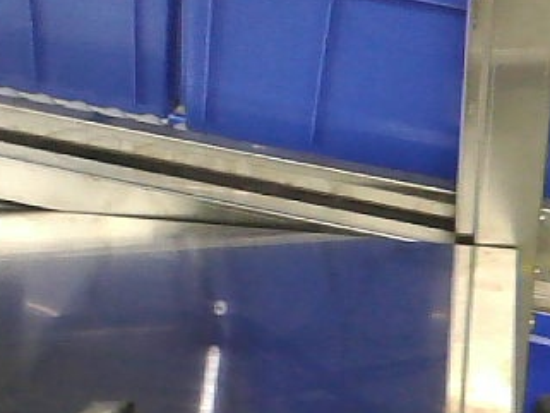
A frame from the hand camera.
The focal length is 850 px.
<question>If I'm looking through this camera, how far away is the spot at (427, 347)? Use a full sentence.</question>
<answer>The estimated depth of the spot at (427, 347) from the camera is 531 millimeters.</answer>
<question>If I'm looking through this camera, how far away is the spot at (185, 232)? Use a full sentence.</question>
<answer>The estimated depth of the spot at (185, 232) from the camera is 691 millimeters.</answer>
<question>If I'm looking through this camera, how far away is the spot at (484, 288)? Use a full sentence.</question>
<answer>The estimated depth of the spot at (484, 288) from the camera is 587 millimeters.</answer>
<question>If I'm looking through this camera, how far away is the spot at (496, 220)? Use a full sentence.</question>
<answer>The estimated depth of the spot at (496, 220) from the camera is 635 millimeters.</answer>
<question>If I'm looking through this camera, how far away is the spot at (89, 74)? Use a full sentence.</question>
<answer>The estimated depth of the spot at (89, 74) from the camera is 820 millimeters.</answer>
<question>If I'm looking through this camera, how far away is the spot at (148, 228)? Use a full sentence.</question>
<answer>The estimated depth of the spot at (148, 228) from the camera is 698 millimeters.</answer>
